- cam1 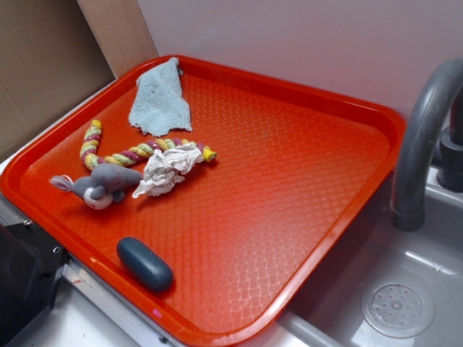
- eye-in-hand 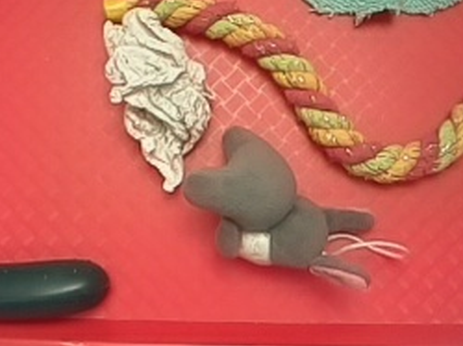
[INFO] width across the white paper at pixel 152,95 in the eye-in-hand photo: 3.9 centimetres.
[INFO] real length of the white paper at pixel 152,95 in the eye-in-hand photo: 6.3 centimetres.
